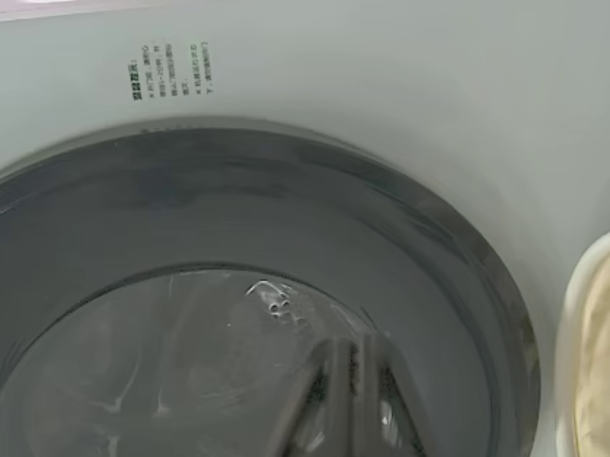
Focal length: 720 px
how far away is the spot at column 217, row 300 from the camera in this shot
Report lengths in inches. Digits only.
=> 20.0
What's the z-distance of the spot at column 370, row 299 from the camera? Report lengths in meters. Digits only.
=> 0.477
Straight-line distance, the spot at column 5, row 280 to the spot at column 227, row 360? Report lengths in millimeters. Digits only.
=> 175
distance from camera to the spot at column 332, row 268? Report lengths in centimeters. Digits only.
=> 46.0
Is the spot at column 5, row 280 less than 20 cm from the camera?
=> no
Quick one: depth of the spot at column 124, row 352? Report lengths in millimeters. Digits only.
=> 507
